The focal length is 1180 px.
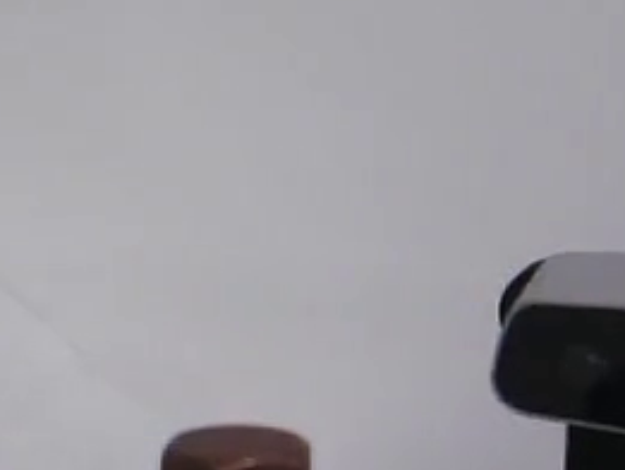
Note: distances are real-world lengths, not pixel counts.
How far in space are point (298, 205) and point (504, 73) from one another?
11.8cm

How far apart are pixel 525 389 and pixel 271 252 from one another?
387mm

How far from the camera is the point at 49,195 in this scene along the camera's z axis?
0.62 metres

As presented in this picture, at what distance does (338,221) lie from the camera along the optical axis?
0.59 meters

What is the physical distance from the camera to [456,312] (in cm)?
59.3

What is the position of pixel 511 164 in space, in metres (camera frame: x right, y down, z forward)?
(0.093, -0.033, 0.570)

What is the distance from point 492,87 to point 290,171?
10.5 centimetres

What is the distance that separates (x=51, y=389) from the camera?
2.042ft

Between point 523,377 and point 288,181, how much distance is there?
378 mm

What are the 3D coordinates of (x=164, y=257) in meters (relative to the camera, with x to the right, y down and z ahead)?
(-0.078, 0.012, 0.620)

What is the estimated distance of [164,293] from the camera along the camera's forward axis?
2.051ft

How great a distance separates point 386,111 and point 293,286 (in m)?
0.10

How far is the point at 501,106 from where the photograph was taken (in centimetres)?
56.4

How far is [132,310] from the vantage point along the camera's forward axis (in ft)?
2.07

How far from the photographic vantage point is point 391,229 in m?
0.59

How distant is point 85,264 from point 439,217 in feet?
0.63

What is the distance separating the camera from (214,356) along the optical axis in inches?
24.71

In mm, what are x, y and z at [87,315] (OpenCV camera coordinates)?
(-123, 44, 638)
